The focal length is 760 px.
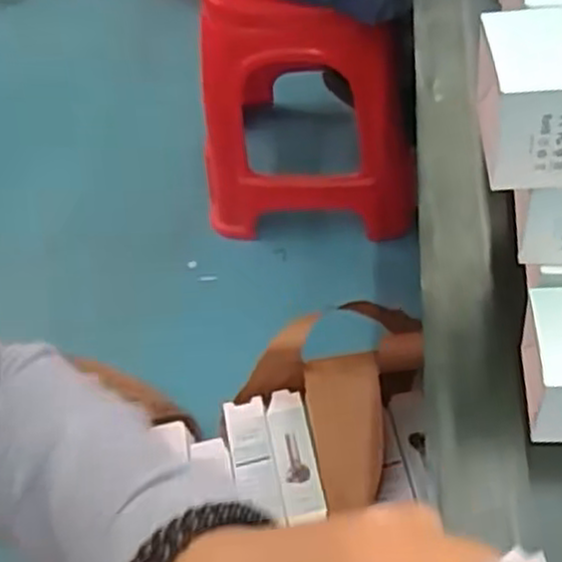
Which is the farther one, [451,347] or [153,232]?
[153,232]

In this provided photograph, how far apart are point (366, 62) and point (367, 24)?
85 mm

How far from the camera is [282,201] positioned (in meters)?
1.39

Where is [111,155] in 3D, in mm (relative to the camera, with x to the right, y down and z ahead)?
(-448, -341, 2133)

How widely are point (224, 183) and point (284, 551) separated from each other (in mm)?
1231

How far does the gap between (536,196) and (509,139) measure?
4.2 cm

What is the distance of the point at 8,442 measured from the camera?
0.33 m

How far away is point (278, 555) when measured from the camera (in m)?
0.22

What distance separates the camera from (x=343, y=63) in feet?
3.87

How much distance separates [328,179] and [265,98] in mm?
494

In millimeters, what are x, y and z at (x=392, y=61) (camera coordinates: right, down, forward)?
(167, -331, 1121)

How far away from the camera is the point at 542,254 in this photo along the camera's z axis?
38.4 centimetres

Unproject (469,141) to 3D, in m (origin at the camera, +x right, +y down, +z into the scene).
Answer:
(0.136, -0.101, 0.534)

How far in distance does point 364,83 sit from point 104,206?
1158 millimetres

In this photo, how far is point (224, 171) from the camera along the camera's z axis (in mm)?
1402

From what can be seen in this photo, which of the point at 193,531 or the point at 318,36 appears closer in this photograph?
the point at 193,531

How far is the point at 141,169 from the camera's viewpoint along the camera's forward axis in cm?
214.2

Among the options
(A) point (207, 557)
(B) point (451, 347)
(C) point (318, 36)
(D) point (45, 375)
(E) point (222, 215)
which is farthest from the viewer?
(E) point (222, 215)

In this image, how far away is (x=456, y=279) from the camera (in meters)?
0.46

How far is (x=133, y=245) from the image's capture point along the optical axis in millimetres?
2196

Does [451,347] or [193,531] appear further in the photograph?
[451,347]

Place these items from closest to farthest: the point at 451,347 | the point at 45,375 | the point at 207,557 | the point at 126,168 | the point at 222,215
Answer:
the point at 207,557 → the point at 45,375 → the point at 451,347 → the point at 222,215 → the point at 126,168

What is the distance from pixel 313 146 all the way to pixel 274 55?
17.03 inches
